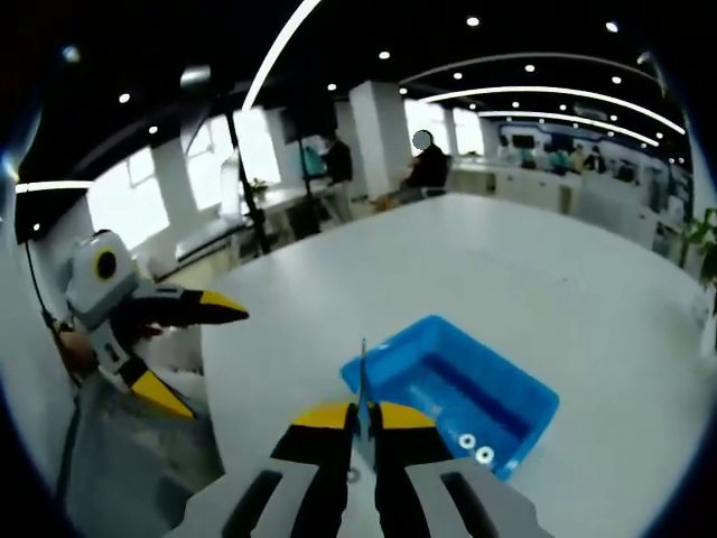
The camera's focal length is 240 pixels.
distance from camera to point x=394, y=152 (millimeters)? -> 3299 mm from the camera.
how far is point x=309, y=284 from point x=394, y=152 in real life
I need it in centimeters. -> Straight line: 356.1 cm.
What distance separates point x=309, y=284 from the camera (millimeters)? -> 477 mm from the camera.
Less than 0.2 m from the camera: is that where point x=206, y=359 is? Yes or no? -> no
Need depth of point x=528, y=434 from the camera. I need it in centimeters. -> Roughly 14.7 cm.
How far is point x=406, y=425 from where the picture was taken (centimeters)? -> It's about 7.8 cm away.
